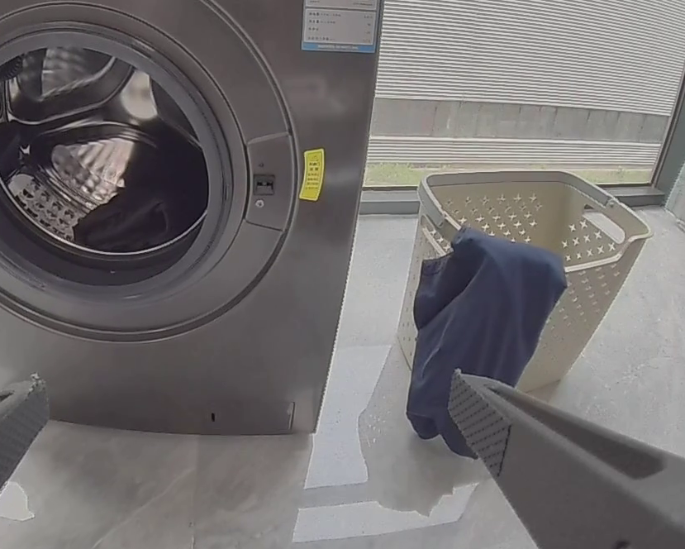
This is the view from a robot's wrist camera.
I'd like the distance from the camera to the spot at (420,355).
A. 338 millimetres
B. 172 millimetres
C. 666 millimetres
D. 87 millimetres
C
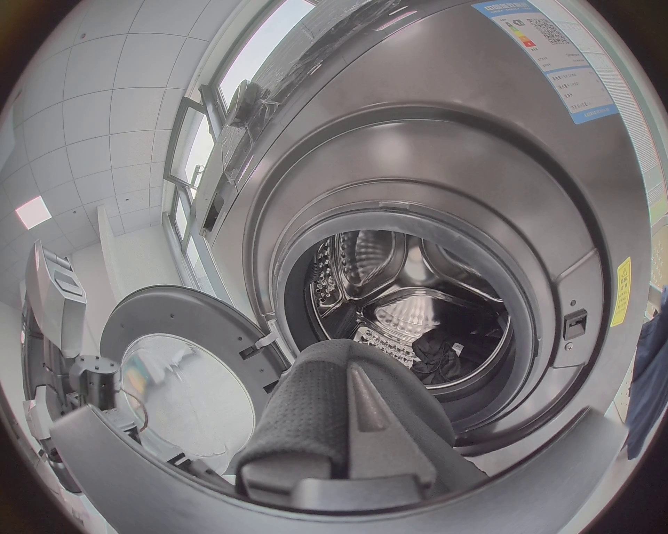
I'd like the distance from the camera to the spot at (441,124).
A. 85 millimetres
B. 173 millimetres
A
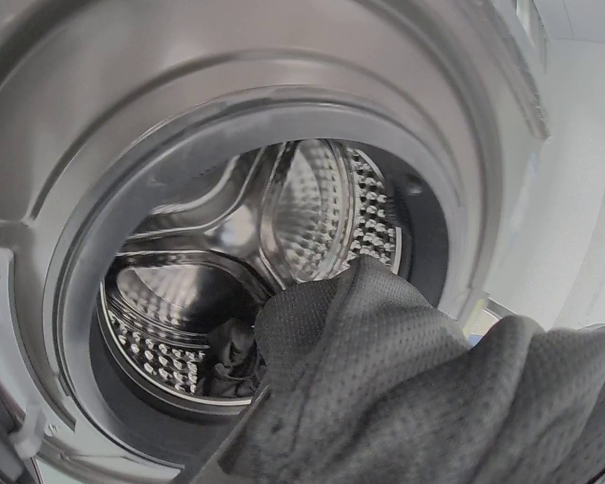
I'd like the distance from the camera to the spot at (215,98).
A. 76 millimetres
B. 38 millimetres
A
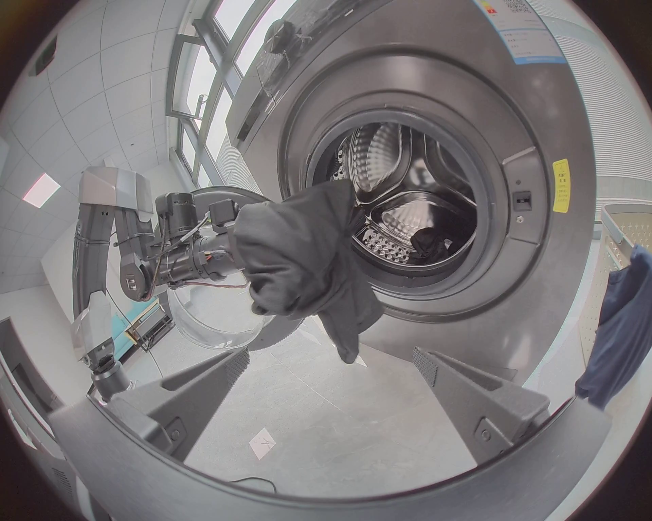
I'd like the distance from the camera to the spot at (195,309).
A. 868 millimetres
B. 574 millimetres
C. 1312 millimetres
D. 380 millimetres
D
